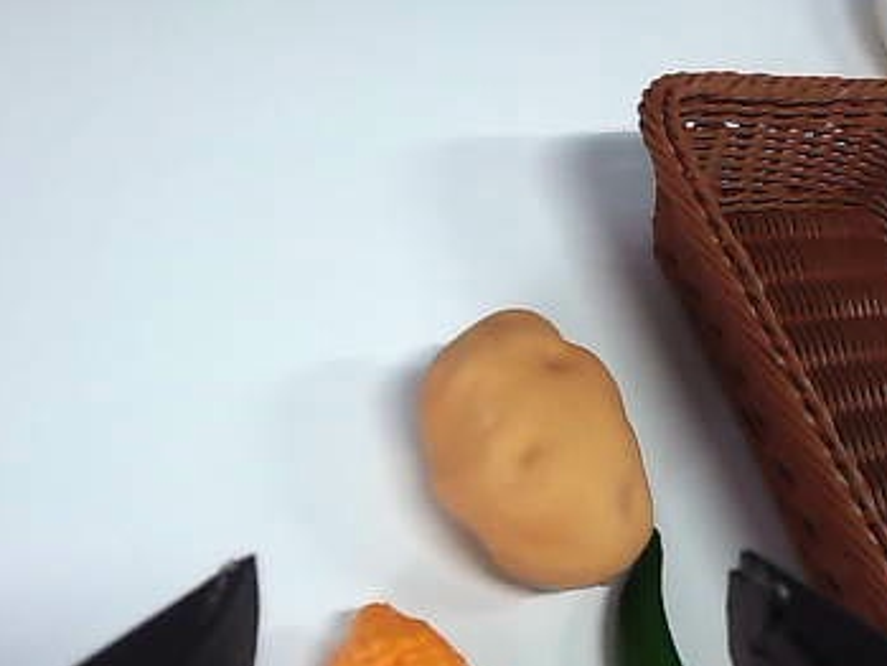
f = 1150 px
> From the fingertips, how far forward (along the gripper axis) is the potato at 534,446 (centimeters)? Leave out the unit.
20.3
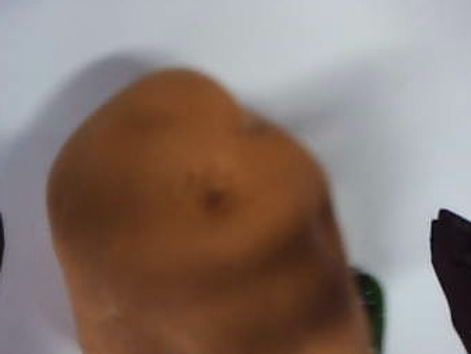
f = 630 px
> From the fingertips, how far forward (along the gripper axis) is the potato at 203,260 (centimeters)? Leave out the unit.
0.6
